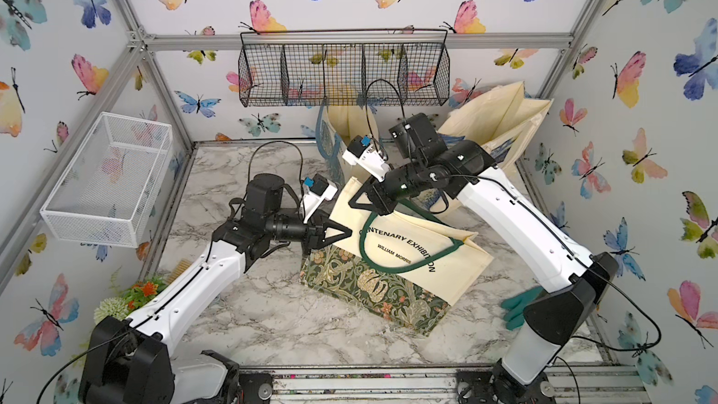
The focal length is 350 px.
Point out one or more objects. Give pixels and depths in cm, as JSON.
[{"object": "cream bag starry night print", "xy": [504, 113], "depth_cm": 107.2}]
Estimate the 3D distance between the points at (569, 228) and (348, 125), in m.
0.741
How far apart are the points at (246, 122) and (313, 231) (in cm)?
70.2
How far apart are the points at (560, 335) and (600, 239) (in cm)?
55.2
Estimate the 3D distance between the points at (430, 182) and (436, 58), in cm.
56.1
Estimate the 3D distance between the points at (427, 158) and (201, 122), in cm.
88.5
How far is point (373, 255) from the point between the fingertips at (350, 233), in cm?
7.9
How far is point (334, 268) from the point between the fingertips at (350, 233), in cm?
8.2
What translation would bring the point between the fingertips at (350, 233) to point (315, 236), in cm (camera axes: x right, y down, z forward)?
-6.9, -0.4, -6.6
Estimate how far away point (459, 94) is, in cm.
112.8
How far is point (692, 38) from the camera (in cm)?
64.6
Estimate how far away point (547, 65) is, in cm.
103.4
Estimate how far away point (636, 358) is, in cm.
78.5
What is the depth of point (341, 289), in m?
0.730
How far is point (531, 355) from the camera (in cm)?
58.3
